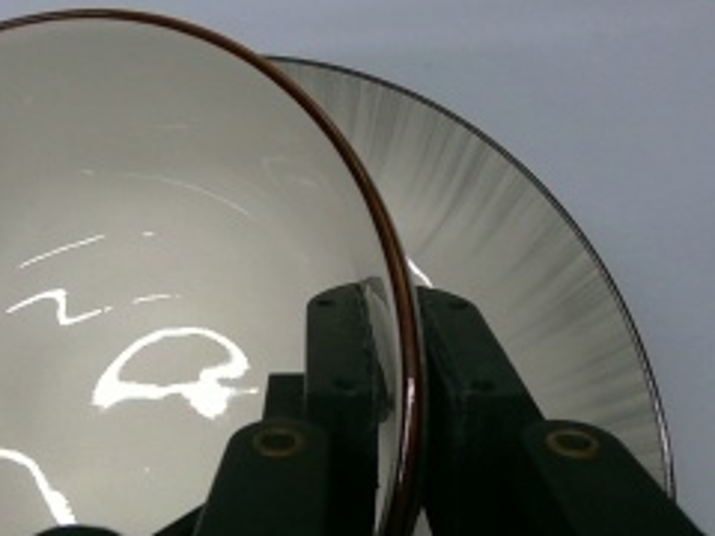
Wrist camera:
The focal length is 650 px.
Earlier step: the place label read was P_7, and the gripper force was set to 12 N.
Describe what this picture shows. A dark gripper is closed around the edge of a pale, glossy dish, with another round, streaked dish behind it on a plain light surface.
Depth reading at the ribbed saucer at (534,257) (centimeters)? ~13.1 cm.
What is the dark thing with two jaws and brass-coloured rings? It is the gripper.
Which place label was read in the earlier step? The place label read was P_7.
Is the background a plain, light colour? Yes, the background is plain and light.
